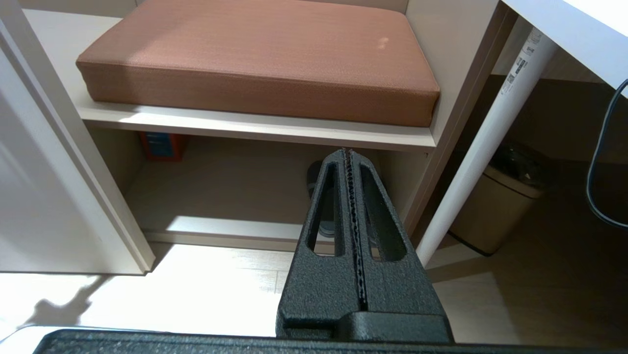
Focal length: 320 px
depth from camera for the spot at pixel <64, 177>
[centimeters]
~56.5 cm

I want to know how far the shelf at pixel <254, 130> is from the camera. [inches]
~23.6 in

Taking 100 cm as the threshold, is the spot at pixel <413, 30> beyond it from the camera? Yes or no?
no

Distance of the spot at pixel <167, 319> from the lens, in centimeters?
~74.5 cm

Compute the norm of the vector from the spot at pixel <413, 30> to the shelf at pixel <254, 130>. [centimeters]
~49.1 cm

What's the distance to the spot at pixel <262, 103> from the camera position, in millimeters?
~612 mm

